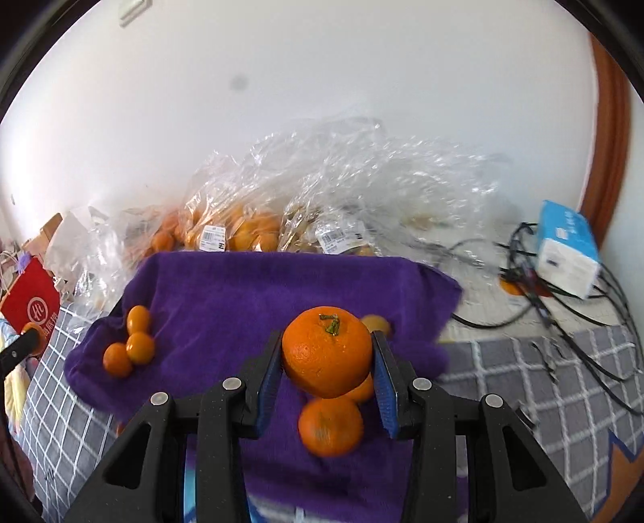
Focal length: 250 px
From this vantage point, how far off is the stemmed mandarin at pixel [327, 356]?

around 0.091 metres

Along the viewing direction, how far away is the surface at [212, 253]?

around 0.267 metres

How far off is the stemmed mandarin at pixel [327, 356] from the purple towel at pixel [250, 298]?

around 0.181 metres

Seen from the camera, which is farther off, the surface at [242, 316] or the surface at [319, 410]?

the surface at [242, 316]

